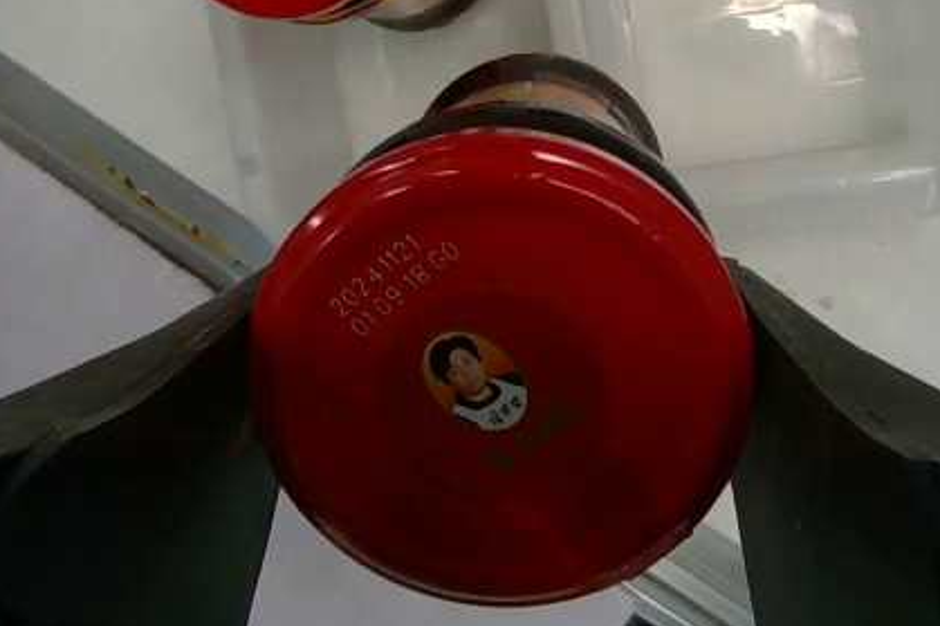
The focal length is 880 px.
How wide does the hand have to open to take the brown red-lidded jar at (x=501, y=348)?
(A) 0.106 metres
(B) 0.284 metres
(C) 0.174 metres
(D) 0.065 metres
(D) 0.065 metres

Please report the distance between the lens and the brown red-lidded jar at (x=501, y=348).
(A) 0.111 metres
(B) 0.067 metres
(A) 0.111 metres

